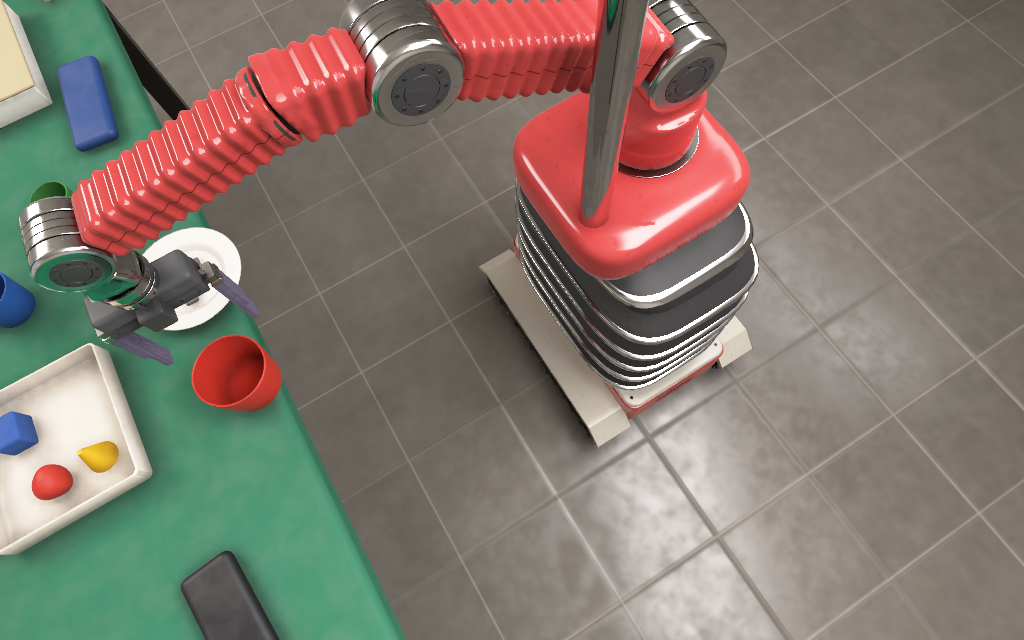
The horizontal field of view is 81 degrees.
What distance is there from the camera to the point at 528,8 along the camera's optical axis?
671 millimetres

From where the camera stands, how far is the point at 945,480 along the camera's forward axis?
1563 millimetres

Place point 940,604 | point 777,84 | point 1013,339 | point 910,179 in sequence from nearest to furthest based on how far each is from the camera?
point 940,604 → point 1013,339 → point 910,179 → point 777,84

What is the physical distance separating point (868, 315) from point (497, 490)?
3.885ft

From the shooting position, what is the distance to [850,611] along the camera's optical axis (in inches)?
57.83

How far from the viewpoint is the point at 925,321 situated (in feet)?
5.636

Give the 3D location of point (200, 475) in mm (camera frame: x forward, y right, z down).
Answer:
(897, -469, 234)

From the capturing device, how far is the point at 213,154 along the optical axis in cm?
58.1

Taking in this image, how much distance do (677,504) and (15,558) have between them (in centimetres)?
137.1

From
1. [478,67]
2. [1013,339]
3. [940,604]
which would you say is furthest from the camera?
[1013,339]

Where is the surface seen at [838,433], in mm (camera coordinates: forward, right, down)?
(1621, 889, 309)

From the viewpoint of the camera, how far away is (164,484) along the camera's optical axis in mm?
895

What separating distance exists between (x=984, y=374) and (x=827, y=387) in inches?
17.00

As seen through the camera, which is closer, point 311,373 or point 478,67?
point 478,67

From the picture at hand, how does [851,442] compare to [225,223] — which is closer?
[851,442]

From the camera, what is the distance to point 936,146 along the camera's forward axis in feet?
6.302

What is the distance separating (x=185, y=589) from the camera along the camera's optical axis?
2.683ft

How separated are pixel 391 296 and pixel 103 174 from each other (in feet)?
4.089

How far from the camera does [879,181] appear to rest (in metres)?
1.888

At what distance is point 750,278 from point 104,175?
1046 millimetres

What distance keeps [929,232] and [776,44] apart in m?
0.835

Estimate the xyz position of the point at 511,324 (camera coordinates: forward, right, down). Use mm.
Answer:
(1787, -2, 14)
